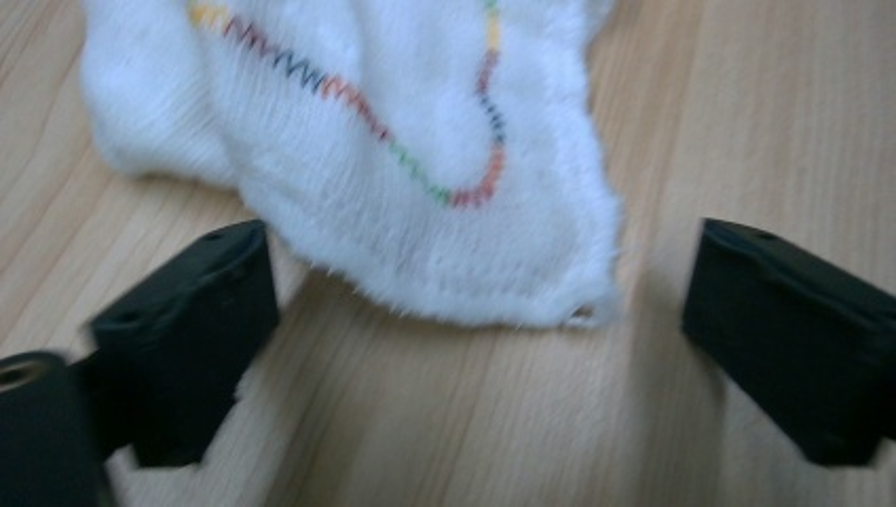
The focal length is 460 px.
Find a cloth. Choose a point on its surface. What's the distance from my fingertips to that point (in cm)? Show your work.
Where the fingertips would meet: pixel (489, 261), depth ≈ 11.2 cm
Cloth: pixel (387, 119), depth ≈ 9.9 cm
Forward = object depth - fingertip depth = 9.9 - 11.2 = -1.3 cm
Right of the fingertips ≈ -2.3 cm
Down from the fingertips ≈ -3.1 cm
Distance = √(forward² + right² + down²) = √((-1.3)² + (-2.3)² + (-3.1)²) = 4.1 cm
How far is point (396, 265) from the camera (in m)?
0.10
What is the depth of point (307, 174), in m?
0.09
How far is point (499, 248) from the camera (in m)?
0.10
